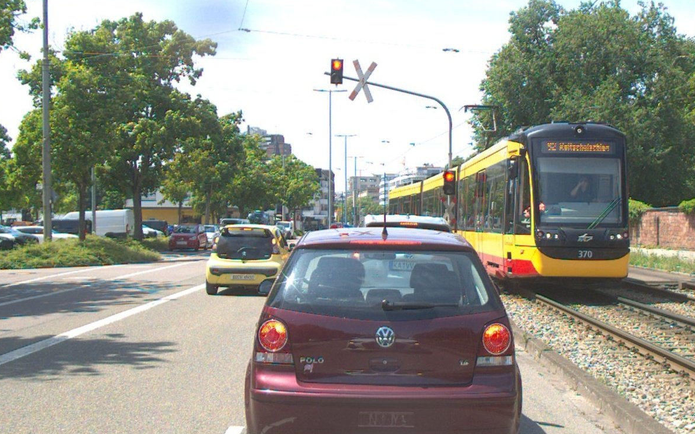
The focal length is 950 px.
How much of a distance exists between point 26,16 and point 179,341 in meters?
15.3

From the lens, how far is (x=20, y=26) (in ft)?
79.8

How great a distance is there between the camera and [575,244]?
19615 millimetres

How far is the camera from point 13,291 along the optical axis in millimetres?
23468

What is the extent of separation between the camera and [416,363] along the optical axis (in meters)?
5.12

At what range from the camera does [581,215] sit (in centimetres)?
1971

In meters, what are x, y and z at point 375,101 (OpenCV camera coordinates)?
(0.89, -3.47, 29.98)

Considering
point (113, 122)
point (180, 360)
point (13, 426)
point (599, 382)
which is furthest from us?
point (113, 122)

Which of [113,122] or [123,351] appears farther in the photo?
[113,122]

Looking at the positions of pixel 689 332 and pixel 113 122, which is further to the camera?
pixel 113 122

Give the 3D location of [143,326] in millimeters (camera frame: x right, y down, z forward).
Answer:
(-2977, 1524, 14008)

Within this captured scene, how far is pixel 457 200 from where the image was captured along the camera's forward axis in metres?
32.6

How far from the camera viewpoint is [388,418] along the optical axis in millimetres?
4993

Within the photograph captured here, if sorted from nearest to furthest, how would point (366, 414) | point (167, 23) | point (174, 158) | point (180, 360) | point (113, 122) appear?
1. point (366, 414)
2. point (180, 360)
3. point (113, 122)
4. point (167, 23)
5. point (174, 158)

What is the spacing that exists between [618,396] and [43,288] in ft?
63.6

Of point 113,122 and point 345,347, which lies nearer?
point 345,347

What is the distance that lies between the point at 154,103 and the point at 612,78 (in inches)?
1353

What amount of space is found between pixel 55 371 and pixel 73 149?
30867 mm

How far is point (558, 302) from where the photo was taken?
19.0 m

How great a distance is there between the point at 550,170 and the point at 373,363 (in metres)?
15.6

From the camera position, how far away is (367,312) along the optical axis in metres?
5.09

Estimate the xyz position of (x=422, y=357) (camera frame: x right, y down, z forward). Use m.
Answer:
(0.41, 0.73, 5.14)

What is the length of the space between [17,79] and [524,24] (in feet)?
141
